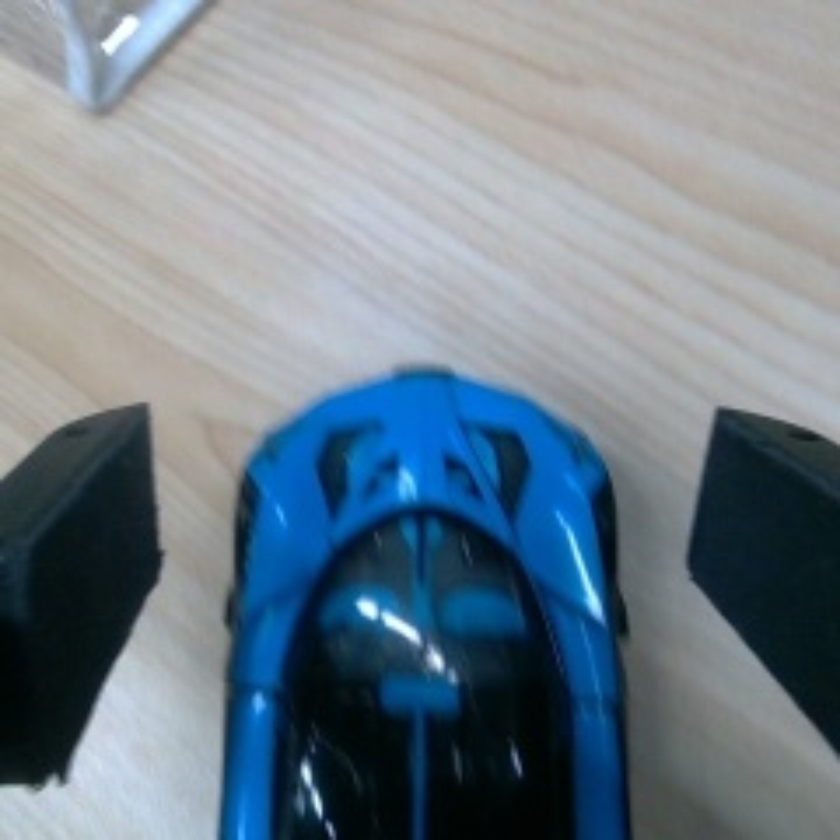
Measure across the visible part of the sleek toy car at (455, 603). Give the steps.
True span ~ 6.6 cm
Edge pixels: (229, 603), (621, 603)
Apparent span = 621 - 229 = 392 px
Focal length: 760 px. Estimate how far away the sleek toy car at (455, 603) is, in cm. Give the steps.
Depth = focal length * true span / apparent span = 760 * 6.6 / 392 = 12.8 cm
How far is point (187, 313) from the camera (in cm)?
18.2
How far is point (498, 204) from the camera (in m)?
0.19
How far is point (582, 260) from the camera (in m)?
0.18
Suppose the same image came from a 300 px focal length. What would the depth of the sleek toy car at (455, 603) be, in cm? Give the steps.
Depth = focal length * true span / apparent span = 300 * 6.6 / 392 = 5.1 cm
